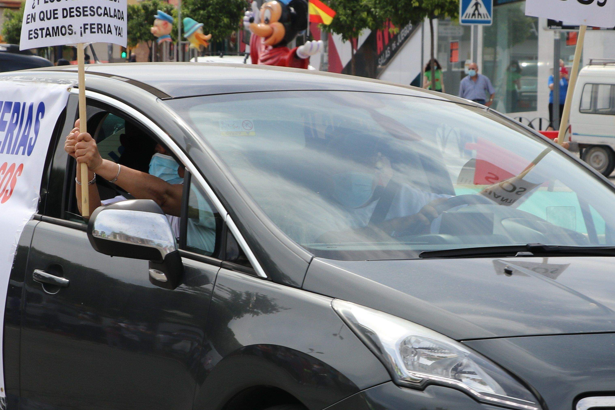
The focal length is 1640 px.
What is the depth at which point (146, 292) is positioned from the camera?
487 centimetres

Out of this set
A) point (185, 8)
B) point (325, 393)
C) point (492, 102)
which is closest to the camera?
point (325, 393)

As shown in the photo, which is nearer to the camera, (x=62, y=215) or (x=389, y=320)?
(x=389, y=320)

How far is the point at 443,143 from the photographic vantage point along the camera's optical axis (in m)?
5.35

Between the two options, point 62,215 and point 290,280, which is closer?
point 290,280

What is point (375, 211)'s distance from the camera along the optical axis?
16.0 ft

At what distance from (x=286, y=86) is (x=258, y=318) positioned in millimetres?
1229

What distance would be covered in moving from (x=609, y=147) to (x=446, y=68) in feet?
49.5

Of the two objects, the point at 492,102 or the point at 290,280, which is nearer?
the point at 290,280

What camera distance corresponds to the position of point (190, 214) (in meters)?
4.94

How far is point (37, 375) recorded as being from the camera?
5.26m

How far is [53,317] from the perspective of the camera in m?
5.21

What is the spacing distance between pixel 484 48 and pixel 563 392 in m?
38.8

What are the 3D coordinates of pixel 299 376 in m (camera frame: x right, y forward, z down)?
(-0.02, 4.27, 0.45)

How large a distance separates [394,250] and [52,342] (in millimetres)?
1219

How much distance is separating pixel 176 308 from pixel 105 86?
114cm

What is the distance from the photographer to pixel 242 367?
4452mm

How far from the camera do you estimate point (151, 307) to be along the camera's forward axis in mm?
4831

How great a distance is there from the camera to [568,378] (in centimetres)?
403

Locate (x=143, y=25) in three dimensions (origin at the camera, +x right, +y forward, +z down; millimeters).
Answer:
(-6468, 64926, -7085)

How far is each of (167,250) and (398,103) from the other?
117 centimetres

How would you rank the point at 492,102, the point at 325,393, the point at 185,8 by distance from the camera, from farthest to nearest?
the point at 185,8 → the point at 492,102 → the point at 325,393

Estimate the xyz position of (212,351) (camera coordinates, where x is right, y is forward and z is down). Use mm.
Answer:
(-267, 4579, 411)
